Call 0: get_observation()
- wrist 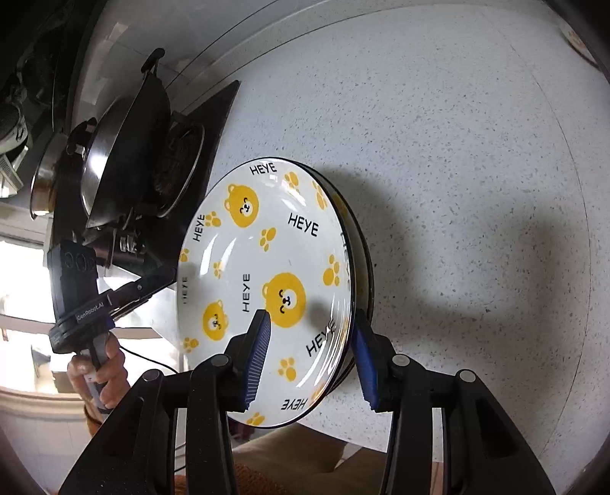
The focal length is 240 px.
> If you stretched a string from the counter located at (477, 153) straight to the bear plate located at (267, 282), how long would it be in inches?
~8.4 inches
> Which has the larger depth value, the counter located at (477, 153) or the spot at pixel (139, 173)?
The spot at pixel (139, 173)
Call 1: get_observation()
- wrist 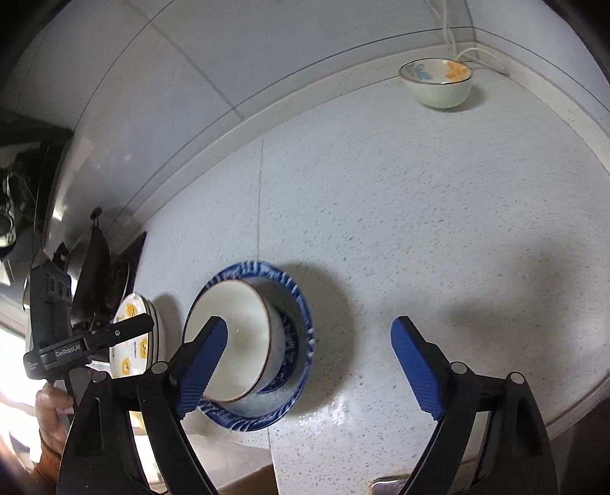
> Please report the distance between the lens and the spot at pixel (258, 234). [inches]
~13.4 inches
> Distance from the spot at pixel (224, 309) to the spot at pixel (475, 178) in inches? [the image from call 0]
~10.1 inches
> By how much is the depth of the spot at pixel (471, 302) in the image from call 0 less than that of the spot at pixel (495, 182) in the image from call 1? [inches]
3.0 inches
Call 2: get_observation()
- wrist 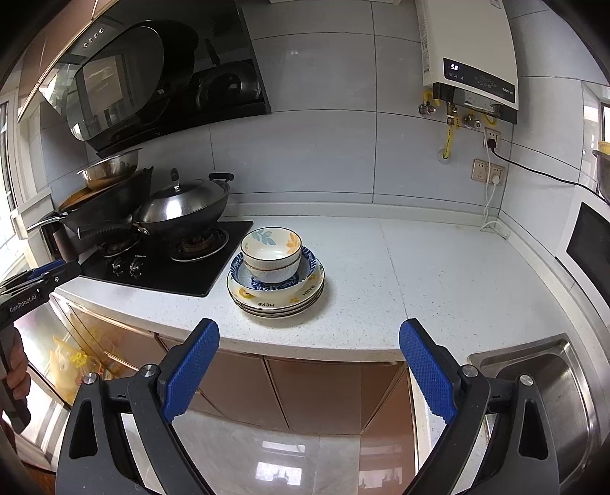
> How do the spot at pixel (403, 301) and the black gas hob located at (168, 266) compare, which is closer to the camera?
The spot at pixel (403, 301)
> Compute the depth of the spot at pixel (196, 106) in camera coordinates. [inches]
~23.1 inches
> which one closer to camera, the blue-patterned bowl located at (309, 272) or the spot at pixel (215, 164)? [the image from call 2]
The blue-patterned bowl located at (309, 272)
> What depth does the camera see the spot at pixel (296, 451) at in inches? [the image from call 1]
~6.8 inches
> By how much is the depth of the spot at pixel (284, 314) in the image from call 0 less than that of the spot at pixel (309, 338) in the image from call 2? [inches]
8.0 inches
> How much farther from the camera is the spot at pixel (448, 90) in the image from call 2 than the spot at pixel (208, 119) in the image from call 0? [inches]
3.8 inches
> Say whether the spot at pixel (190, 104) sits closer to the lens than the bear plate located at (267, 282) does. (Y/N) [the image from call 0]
N
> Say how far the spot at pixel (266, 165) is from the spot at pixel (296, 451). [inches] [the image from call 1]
~17.3 inches
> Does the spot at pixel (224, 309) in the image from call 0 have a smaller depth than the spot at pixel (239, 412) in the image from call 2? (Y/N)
Y
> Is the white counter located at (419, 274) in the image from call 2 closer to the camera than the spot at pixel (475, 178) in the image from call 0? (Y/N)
N
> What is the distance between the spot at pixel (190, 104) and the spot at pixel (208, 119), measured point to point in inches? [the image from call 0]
~7.0 inches
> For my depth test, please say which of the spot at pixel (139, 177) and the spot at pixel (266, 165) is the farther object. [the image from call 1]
The spot at pixel (139, 177)
